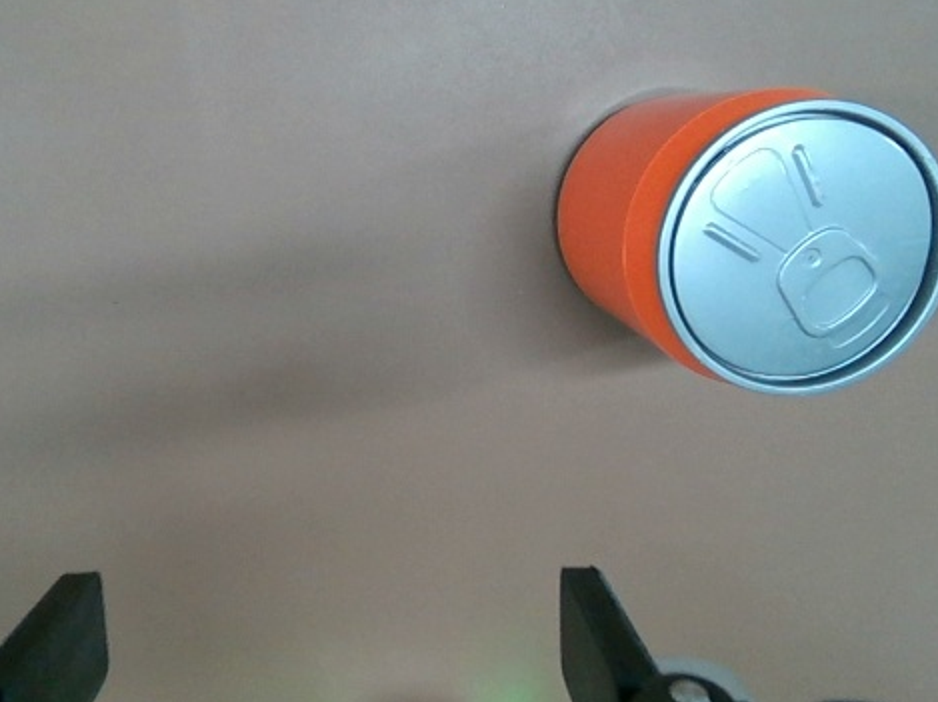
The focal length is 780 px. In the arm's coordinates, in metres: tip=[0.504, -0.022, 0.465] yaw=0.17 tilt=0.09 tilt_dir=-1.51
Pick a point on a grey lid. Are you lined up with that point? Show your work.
Grey lid: pixel (809, 231)
Spot straight below the gripper: (371, 252)
Offset right in the image ≈ 0.245 m
Offset up in the image ≈ 0.038 m
Image right, in the arm's axes = (cos(yaw), sin(yaw)) = (cos(0.17), sin(0.17)) = (0.986, 0.169)
Image up, in the arm's axes = (-sin(yaw), cos(yaw)) = (-0.169, 0.986)
Move = offset right · image right + offset up · image up = 0.245 · (0.986, 0.169) + 0.038 · (-0.169, 0.986) = (0.235, 0.079) m
New position = tip + move = (0.504, -0.022) + (0.235, 0.079) = (0.739, 0.057) m
Length of the move = √(0.235² + 0.079²) = 0.248 m
Lined up (within 0.02 m)? 0.248 ≥ 0.02, so no
